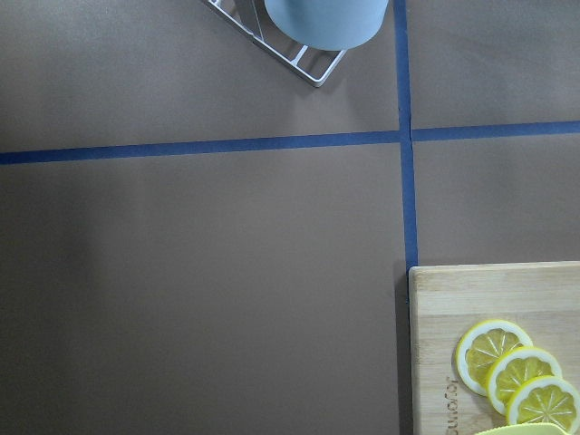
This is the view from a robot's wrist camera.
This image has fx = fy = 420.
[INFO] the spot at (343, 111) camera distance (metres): 0.34
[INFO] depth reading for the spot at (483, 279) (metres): 0.32
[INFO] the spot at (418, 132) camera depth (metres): 0.34
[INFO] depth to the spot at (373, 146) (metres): 0.34
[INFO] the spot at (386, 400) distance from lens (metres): 0.34
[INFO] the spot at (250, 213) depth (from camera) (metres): 0.34
